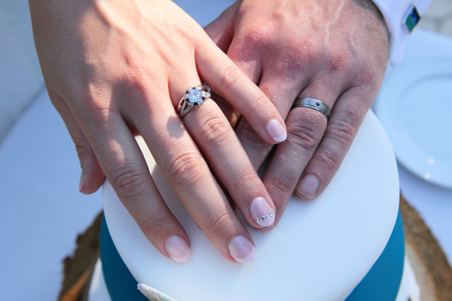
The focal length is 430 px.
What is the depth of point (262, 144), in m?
0.233
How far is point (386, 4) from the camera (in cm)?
28.2
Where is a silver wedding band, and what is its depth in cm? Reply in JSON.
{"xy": [312, 105], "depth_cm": 24.3}
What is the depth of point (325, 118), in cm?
24.2
